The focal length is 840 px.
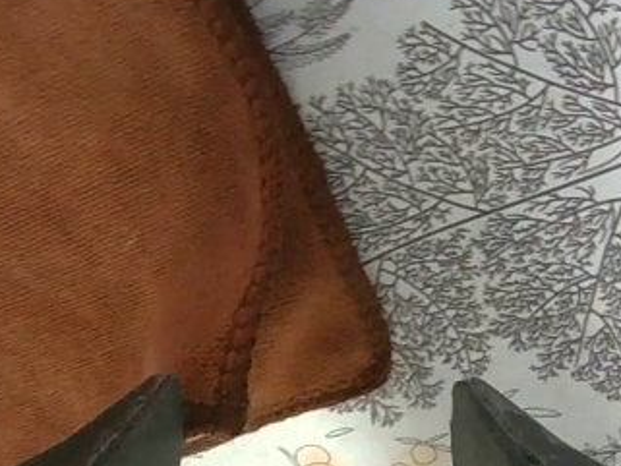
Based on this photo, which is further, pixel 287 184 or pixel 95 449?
pixel 287 184

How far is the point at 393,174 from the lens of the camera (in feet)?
0.638

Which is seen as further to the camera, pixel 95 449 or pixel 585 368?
pixel 585 368

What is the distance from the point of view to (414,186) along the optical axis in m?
0.194

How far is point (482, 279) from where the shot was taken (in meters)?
0.199

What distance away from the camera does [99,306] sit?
0.710 ft

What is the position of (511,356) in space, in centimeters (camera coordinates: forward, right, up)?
(20.4, 4.9, -3.1)

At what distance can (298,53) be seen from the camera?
18.9cm

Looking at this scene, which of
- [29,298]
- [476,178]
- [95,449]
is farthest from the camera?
[29,298]

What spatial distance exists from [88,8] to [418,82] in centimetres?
7.5

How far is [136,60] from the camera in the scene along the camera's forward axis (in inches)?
7.55

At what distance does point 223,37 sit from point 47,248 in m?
0.072

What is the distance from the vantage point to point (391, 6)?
0.182 metres

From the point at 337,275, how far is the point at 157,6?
2.87 inches

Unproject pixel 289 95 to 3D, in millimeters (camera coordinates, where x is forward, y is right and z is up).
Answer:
(192, -5, 31)

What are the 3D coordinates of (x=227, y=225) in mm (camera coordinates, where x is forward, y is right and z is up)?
(200, -20, 2)

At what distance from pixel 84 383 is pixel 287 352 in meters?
0.059

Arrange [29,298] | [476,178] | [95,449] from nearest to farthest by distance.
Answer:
1. [95,449]
2. [476,178]
3. [29,298]

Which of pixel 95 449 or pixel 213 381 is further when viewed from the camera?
pixel 213 381

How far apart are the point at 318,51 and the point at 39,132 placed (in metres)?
0.070

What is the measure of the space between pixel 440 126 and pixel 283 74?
3.7 cm

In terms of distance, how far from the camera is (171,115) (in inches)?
7.68

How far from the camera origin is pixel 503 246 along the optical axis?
19.5 cm
